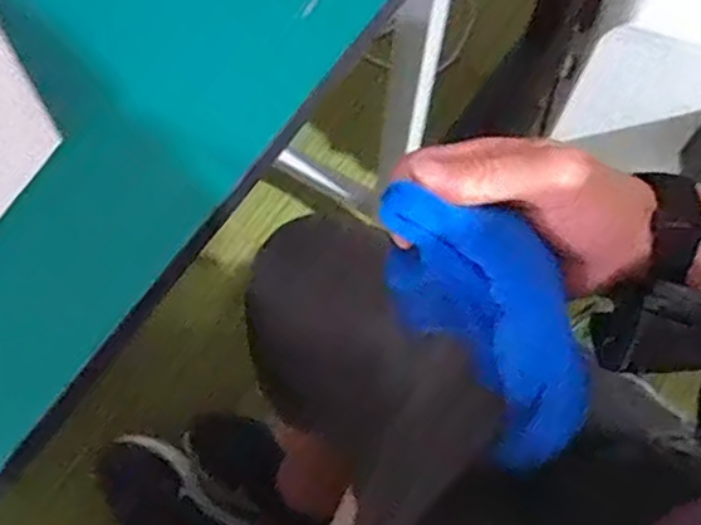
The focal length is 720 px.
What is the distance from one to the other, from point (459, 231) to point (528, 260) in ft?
0.137

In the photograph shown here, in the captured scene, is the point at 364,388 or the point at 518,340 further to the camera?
the point at 364,388

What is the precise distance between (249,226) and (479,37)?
0.523 meters

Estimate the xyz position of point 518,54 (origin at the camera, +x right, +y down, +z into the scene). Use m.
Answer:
(0.291, -0.361, 1.244)

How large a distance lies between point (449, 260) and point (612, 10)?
0.532 meters

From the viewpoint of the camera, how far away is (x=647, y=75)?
2.328 ft

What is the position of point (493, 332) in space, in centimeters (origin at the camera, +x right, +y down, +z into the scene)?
(6.9, 3.4, 34.6)

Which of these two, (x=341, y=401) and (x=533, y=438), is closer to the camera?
(x=533, y=438)

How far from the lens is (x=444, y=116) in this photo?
51.06 inches

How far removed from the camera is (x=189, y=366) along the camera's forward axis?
3.390ft

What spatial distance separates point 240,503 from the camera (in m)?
0.902

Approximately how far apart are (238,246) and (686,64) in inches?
25.61

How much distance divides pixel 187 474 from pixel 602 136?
64.4cm

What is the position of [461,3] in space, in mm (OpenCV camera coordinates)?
(184, -429, 1185)

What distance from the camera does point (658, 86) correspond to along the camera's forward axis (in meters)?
0.716

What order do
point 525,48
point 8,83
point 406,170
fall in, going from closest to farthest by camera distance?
point 8,83 → point 406,170 → point 525,48

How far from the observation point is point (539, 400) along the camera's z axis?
35.7 centimetres

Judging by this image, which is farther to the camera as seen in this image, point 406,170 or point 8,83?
point 406,170

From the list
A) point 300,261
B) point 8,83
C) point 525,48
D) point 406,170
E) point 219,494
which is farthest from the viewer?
point 525,48

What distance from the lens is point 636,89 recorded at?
2.400 ft

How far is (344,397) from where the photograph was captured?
0.554m

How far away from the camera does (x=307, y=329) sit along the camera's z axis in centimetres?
54.3

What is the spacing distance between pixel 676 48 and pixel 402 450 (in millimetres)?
447
